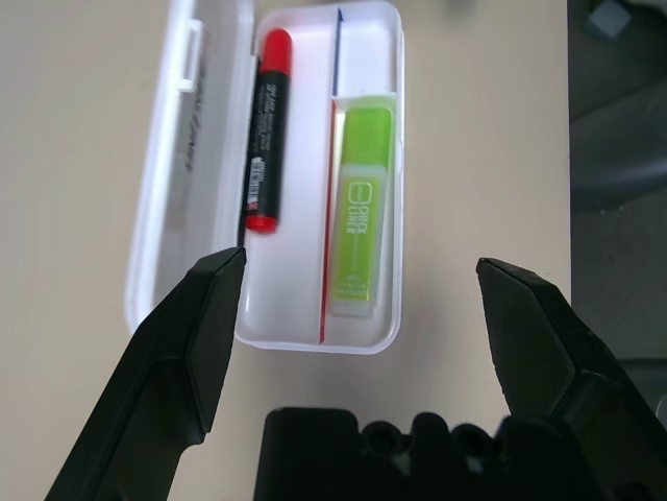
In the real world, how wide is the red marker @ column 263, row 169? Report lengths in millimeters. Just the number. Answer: 19
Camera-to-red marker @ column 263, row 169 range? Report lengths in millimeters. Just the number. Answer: 225
